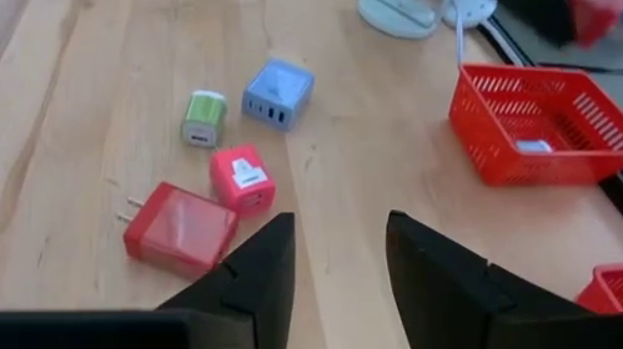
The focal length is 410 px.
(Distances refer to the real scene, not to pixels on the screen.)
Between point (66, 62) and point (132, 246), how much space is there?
199mm

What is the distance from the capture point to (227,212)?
9.74 inches

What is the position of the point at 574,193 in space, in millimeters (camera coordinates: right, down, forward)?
(238, 17, 369)

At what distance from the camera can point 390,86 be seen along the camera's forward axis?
410mm

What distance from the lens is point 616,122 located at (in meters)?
0.371

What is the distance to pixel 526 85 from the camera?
0.395m

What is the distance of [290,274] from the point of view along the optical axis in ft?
0.292

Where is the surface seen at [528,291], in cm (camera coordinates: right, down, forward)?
(3.4, 1.8, 6.4)

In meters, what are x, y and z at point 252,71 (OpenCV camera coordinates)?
(-0.056, -0.098, 0.377)

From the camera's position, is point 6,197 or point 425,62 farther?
point 425,62

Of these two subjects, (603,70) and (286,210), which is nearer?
(286,210)

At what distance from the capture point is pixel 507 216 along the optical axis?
33.4 cm

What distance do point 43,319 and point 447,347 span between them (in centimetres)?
6.3

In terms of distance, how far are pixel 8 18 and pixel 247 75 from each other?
223mm

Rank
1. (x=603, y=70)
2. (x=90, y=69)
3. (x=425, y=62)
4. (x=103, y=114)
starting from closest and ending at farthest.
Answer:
1. (x=103, y=114)
2. (x=90, y=69)
3. (x=425, y=62)
4. (x=603, y=70)

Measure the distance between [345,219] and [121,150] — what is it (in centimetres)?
17.2

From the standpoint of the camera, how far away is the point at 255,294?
6.3 cm

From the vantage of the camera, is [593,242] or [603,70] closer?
[593,242]

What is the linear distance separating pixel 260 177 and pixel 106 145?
4.82 inches

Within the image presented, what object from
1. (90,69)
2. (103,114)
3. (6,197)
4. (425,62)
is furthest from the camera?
(425,62)

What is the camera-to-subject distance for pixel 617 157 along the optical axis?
1.098ft

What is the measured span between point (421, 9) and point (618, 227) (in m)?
0.319

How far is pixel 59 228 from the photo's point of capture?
0.245m
